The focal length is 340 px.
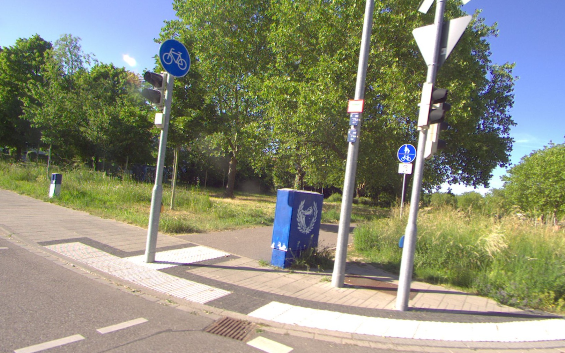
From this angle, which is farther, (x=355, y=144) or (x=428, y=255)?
(x=428, y=255)

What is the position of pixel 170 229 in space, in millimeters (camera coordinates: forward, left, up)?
(8649, 2817, -1287)

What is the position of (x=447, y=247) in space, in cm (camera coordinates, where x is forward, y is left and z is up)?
(697, -341, -142)

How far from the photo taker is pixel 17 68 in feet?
113

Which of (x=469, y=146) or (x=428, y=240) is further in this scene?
(x=469, y=146)

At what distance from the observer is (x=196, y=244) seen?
25.1 feet

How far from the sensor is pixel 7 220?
26.4ft

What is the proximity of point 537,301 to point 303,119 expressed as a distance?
1002 centimetres

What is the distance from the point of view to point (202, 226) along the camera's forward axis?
961 cm

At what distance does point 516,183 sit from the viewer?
5042 cm

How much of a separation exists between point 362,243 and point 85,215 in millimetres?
7876

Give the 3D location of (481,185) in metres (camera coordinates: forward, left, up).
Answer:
(28.18, -16.53, -0.73)

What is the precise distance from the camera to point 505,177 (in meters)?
55.9

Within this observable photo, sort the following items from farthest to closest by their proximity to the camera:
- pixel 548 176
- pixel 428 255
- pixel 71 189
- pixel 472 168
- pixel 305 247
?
pixel 548 176 → pixel 472 168 → pixel 71 189 → pixel 428 255 → pixel 305 247

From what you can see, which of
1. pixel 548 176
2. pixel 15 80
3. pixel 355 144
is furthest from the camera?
pixel 548 176

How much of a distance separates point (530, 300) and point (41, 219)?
1052 cm

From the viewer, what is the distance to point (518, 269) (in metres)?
6.05

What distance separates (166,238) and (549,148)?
190 feet

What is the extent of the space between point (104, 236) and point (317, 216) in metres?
4.68

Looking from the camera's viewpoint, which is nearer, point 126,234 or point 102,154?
point 126,234

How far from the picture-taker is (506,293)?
17.5ft

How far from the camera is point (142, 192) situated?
46.0 feet

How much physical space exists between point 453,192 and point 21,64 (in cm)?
3855
